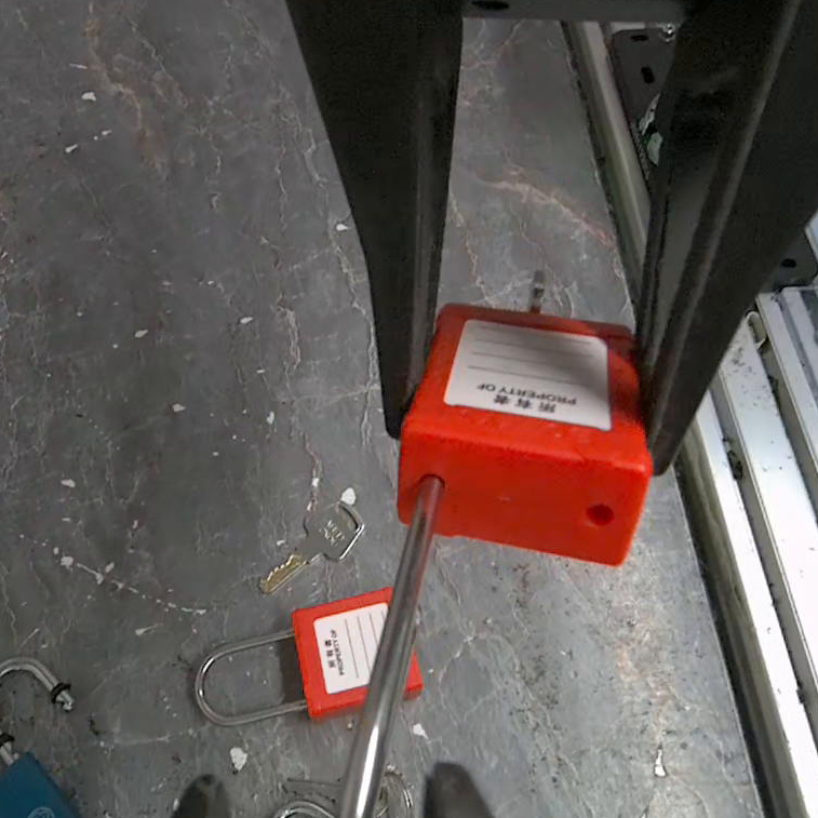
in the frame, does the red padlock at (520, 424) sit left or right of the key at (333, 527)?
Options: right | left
right

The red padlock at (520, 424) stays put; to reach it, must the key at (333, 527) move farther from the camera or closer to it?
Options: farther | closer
closer

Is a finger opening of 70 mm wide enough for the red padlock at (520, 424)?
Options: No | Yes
Yes

